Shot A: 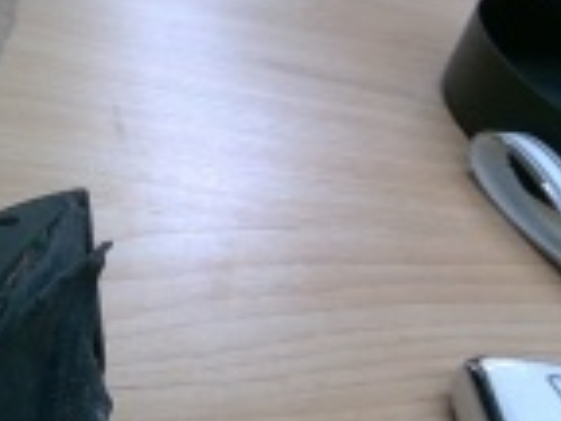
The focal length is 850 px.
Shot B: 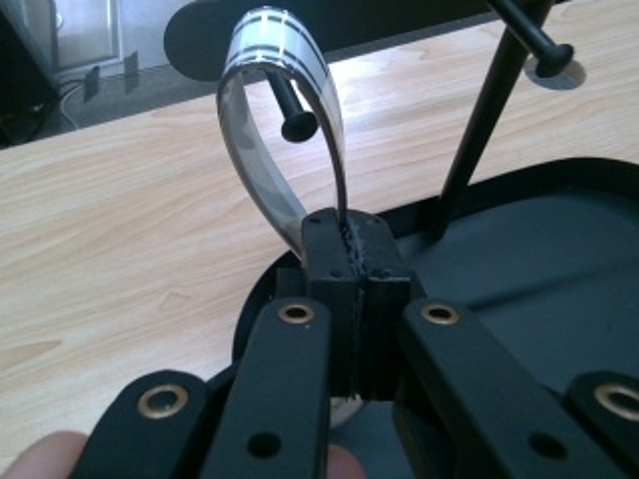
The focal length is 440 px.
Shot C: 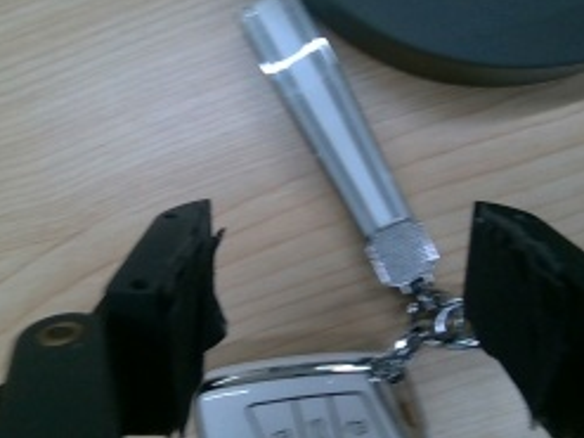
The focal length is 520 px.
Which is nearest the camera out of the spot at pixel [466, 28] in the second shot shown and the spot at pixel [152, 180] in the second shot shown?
The spot at pixel [152, 180] in the second shot shown.
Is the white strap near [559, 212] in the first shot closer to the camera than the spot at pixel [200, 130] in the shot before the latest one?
Yes.
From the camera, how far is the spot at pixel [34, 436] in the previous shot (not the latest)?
About 23.3 centimeters.
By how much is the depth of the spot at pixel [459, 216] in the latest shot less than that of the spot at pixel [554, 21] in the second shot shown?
27.2 centimeters.
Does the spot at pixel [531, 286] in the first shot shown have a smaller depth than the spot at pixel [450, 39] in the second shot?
Yes.
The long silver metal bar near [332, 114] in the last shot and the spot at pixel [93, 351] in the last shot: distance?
About 9.0 centimeters.
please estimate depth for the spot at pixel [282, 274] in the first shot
About 20.5 centimeters.
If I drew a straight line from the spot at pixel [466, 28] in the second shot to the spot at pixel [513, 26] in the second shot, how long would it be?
About 35.2 centimeters.
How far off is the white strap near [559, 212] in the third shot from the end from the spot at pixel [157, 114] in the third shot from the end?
About 12.0 centimeters.
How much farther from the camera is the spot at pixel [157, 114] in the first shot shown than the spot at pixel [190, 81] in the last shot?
8.8 centimeters.
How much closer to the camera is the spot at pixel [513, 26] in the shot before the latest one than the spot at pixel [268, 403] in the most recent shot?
3.1 centimeters.
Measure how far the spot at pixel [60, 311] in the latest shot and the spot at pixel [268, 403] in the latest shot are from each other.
About 7.6 centimeters.
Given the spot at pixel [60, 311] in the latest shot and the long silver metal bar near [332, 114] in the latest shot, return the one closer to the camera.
The long silver metal bar near [332, 114] in the latest shot.
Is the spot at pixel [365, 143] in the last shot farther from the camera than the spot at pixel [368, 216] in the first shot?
No.
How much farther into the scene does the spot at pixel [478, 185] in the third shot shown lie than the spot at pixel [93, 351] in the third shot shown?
About 8.6 centimeters.
